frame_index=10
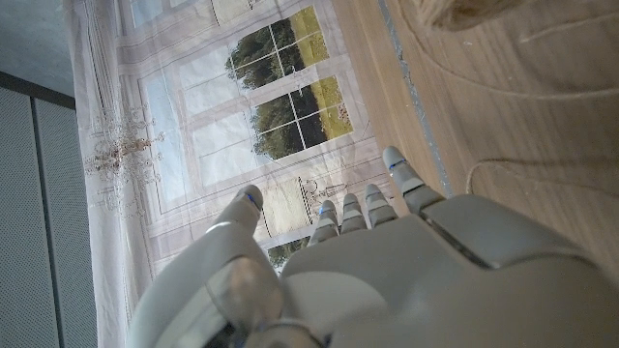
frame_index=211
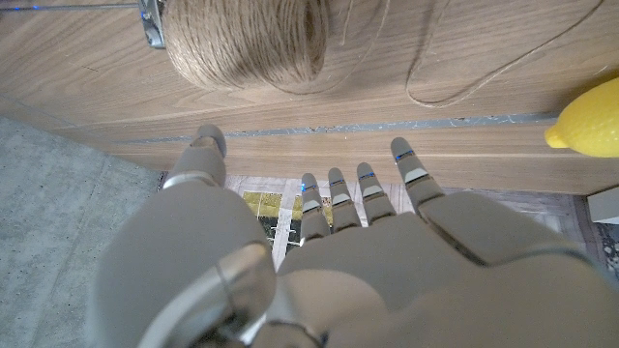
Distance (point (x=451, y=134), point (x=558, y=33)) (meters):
0.148
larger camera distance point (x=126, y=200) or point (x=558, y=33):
point (x=126, y=200)
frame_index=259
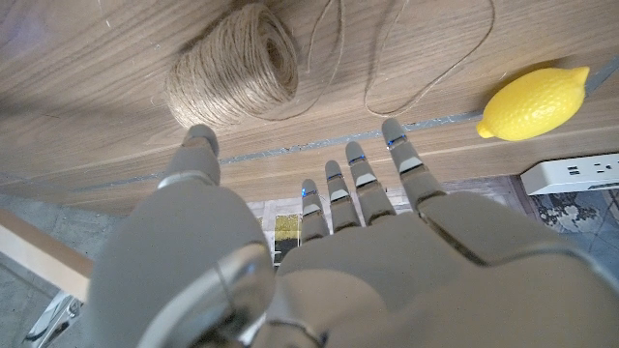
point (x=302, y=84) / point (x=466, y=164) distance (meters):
0.389
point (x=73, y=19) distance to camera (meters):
0.178
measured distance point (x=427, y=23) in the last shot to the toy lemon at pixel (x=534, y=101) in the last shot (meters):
0.133
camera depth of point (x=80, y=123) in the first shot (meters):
0.663
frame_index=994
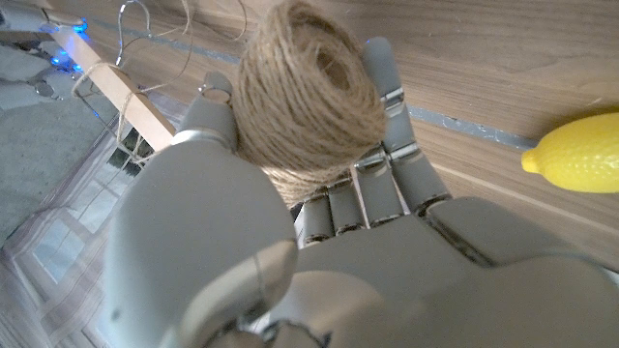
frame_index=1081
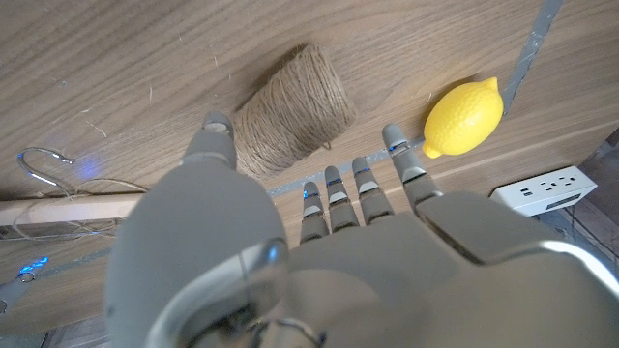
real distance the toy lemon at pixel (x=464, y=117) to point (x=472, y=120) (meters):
0.007
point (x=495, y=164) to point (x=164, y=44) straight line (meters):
0.489
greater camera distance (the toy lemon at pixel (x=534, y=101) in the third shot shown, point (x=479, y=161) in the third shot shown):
point (x=479, y=161) in the third shot shown
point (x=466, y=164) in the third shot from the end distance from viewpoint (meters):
0.435
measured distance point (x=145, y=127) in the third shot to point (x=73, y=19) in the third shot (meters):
0.153
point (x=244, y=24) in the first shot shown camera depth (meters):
0.611
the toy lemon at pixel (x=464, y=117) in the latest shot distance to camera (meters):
0.217
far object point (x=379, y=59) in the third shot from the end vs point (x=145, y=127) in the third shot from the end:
point (x=145, y=127) in the third shot from the end
